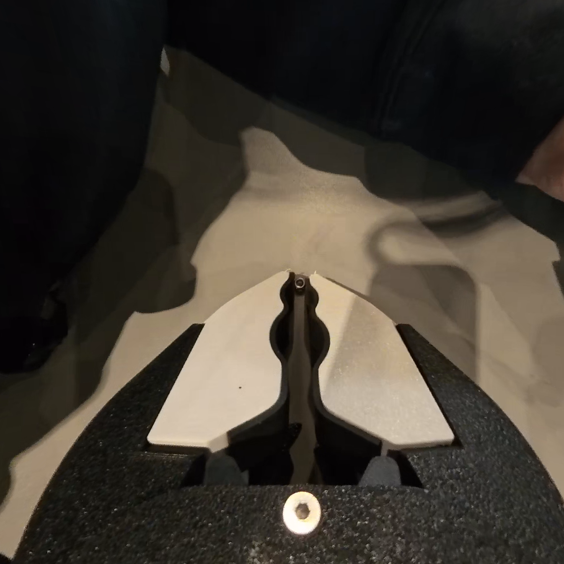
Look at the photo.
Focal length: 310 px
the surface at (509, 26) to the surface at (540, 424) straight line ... 14.7 cm.
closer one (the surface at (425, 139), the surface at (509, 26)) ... The surface at (509, 26).
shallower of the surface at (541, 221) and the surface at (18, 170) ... The surface at (18, 170).
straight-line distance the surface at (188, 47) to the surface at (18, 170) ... 14.7 cm.
